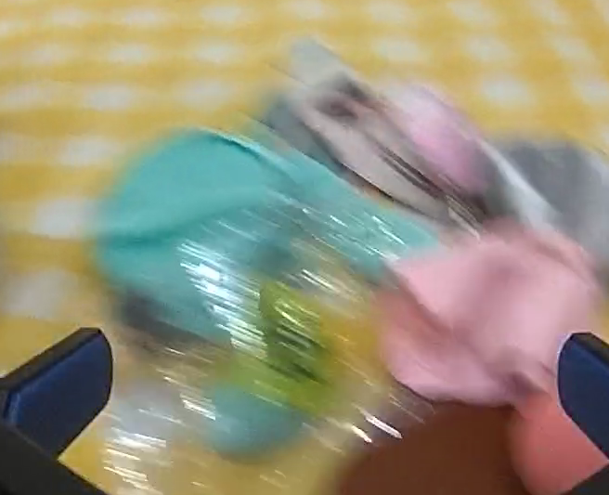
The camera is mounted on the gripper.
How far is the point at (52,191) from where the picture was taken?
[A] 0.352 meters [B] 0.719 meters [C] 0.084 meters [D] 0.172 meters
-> A
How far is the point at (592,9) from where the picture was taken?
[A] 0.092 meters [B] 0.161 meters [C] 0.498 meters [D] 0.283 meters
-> C
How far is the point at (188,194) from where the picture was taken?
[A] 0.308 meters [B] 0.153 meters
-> A
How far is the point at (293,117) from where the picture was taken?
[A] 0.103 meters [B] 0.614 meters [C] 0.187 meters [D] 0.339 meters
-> D
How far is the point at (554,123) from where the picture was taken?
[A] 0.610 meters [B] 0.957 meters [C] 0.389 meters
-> C
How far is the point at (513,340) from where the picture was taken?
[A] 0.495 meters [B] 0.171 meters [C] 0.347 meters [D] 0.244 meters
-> D
